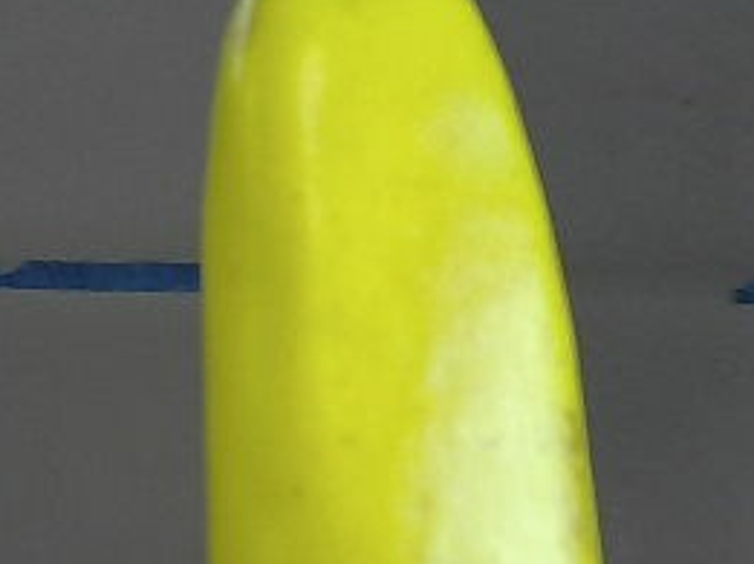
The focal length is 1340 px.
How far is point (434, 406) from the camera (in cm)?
11.4
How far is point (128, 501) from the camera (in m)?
0.439
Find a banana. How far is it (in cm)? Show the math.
Pixel: (403, 527)
Endpoints: (213, 512), (591, 490)
Apparent span = √((591 − 213)² + (512 − 490)²) = 379 px
Real span ≈ 3.4 cm
Distance from the camera = focal length × real span ÷ apparent span = 1340 × 3.4 ÷ 379 = 12.0 cm
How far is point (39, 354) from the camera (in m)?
0.461
